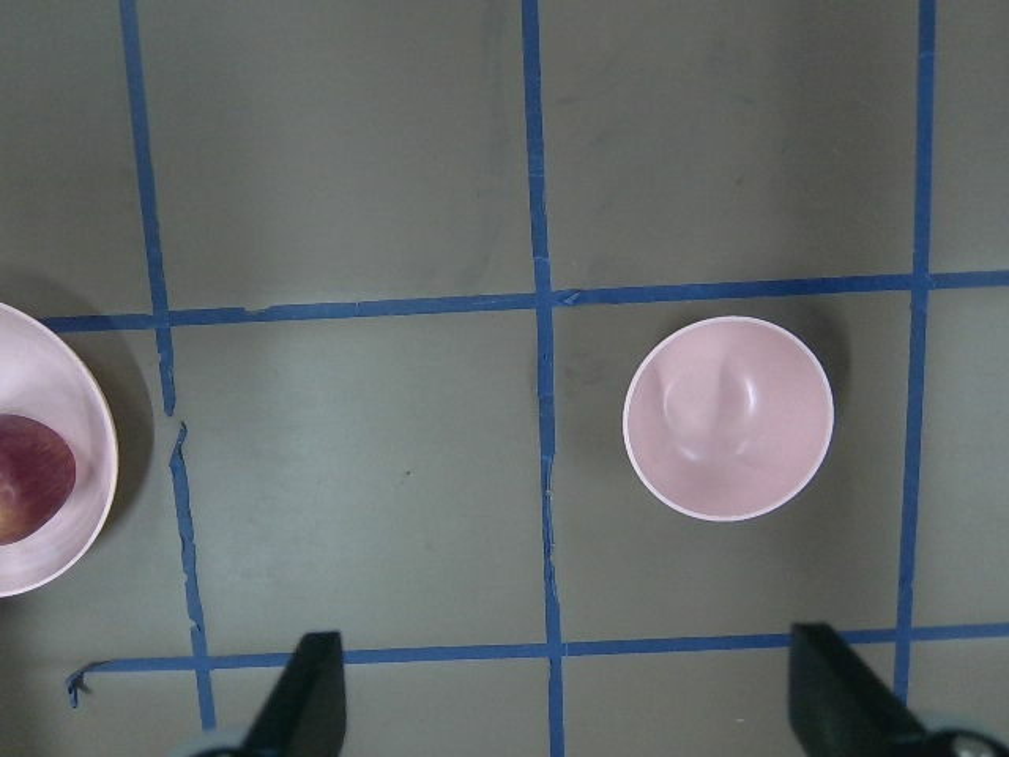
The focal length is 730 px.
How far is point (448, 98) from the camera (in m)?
0.440
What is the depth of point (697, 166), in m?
0.444
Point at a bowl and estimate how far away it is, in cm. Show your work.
Position in the image: (729, 420)
Endpoints: (623, 418), (833, 418)
Span in the image = 833 − 623 = 210 px
Physical span ≈ 12.1 cm
Depth = focal length × physical span ÷ span in the image = 730 × 12.1 ÷ 210 = 42.1 cm
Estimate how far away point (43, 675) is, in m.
0.503
